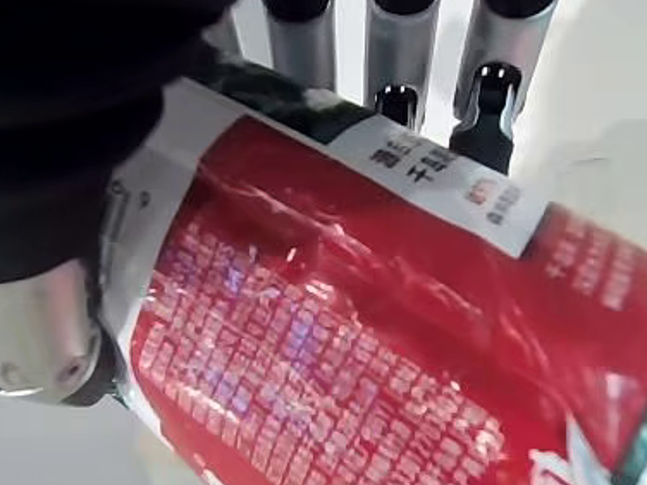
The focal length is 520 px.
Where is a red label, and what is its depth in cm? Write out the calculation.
Location: (377, 375)
Edges: (147, 303), (568, 459)
Size in the image = sqrt((568 - 147)**2 + (459 - 303)**2) = 449 px
True size ~ 6.6 cm
Distance = focal length * true size / size in the image = 520 * 6.6 / 449 = 7.6 cm
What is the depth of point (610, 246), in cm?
8.0
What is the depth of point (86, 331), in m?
0.088
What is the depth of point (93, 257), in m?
0.080
